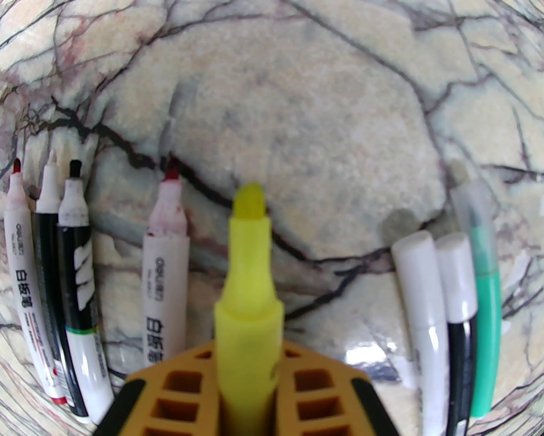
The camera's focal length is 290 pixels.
Compute the depth of the spot at pixel x=68, y=388 in camera coordinates.
90 millimetres.
Estimate the distance from the camera to the uncapped yellow plastic highlighter at x=249, y=273.
55 millimetres.
Judging from the image, how far is the spot at pixel x=457, y=149 from the uncapped yellow plastic highlighter at x=249, y=273?
94 millimetres.
So how far away from us is the spot at pixel x=305, y=283 in this picture?
93 millimetres.
How far away does the spot at pixel x=43, y=284 sit from the point where this was shot?
89 millimetres.
Tell me the distance between the spot at pixel x=375, y=280 and the spot at pixel x=305, y=283.
25 millimetres.
